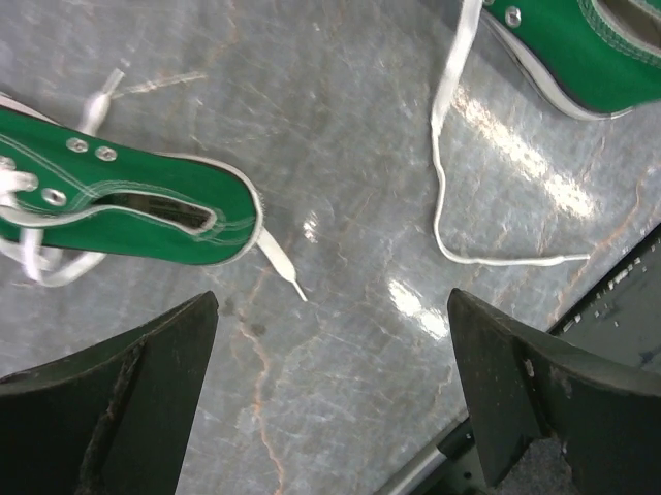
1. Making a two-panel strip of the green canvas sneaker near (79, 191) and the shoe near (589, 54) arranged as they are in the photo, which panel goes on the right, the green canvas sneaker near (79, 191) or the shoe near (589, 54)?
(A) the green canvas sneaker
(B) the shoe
B
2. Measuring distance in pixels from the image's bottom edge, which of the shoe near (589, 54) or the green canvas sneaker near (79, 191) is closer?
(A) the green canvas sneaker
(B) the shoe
A
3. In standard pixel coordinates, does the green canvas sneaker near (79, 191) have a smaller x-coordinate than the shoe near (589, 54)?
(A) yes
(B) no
A
